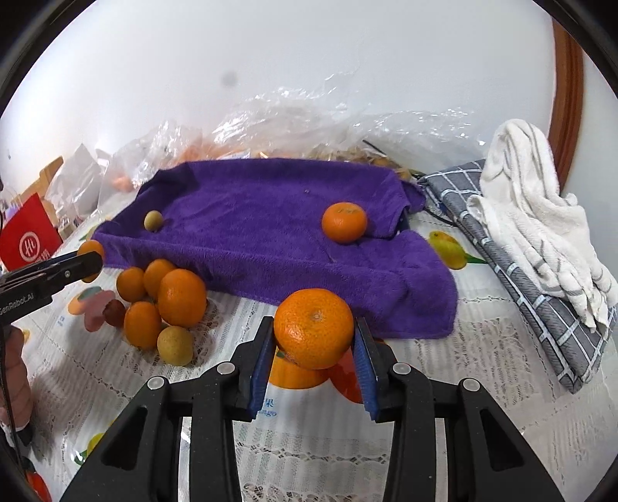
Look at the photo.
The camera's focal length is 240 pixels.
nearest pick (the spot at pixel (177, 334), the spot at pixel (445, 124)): the spot at pixel (177, 334)
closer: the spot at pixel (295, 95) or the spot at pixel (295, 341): the spot at pixel (295, 341)
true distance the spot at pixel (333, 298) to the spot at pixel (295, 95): 350 millimeters
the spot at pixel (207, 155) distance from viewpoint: 337 millimeters
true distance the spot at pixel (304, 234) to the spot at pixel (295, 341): 147 millimeters
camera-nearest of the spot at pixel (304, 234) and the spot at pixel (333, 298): the spot at pixel (333, 298)
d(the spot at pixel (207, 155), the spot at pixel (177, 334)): 317 millimeters
